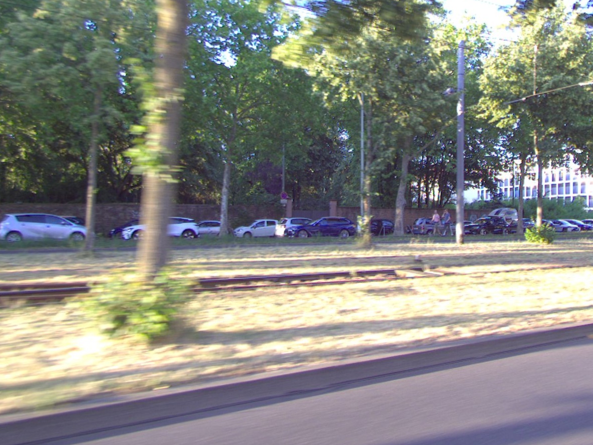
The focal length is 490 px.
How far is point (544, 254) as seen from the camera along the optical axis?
47.7 feet

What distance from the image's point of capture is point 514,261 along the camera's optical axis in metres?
12.5

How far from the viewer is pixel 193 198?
156 feet

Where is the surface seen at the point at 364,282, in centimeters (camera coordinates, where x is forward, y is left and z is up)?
(911, -128, -107)

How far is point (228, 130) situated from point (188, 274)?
26591mm

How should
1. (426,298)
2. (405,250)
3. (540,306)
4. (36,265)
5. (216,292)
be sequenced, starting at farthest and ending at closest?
(405,250) → (36,265) → (216,292) → (426,298) → (540,306)

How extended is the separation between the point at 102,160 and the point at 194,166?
881 centimetres

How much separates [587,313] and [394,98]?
12916 millimetres

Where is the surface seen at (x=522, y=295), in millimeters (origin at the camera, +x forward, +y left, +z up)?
(7483, -3552, -1101)

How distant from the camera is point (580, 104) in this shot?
69.9 feet

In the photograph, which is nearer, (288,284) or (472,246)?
(288,284)

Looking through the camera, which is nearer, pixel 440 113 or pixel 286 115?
pixel 440 113

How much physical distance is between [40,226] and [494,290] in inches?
967

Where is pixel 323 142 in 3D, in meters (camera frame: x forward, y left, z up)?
(70.06, -3.99, 10.94)

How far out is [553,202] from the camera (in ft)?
228

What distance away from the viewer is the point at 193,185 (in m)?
42.8

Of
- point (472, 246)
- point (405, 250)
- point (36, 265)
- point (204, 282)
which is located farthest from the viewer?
point (472, 246)

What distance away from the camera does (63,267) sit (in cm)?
1127

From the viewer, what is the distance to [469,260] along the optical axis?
12846 millimetres

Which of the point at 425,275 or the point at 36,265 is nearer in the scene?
the point at 425,275

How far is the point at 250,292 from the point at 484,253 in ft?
30.2

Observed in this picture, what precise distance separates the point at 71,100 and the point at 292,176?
4549 centimetres

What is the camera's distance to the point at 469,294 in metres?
7.69
